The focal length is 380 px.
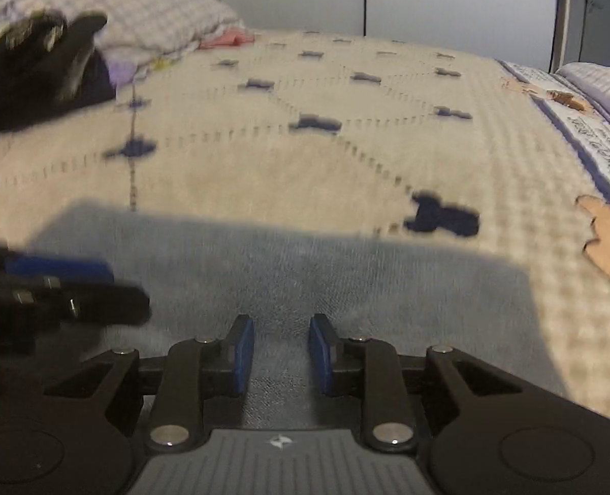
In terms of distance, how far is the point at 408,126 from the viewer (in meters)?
0.430

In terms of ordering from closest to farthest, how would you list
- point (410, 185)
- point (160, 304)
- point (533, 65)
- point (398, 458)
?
1. point (398, 458)
2. point (160, 304)
3. point (410, 185)
4. point (533, 65)

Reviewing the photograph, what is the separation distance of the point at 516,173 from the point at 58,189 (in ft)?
1.461

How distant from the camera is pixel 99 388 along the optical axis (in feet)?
0.213

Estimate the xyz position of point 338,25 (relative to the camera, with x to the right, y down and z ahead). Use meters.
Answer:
(0.165, -1.011, 1.506)

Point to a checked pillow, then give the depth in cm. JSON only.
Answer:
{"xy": [144, 1], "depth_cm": 73.2}

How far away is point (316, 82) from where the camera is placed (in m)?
0.594

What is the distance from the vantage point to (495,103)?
54.3 cm

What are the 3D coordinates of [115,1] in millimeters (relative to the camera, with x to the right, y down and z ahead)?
(-440, -581, 667)

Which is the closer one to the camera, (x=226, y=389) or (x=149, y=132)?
(x=226, y=389)

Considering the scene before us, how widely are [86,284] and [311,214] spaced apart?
172 millimetres

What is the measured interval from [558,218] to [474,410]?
28.0 centimetres

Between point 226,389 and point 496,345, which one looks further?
point 496,345

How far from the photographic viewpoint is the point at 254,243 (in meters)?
0.180

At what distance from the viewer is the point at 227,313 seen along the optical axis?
14.5cm

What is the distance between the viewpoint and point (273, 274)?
16.0cm

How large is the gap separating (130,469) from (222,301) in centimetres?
10.7

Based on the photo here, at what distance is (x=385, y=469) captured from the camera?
50 millimetres
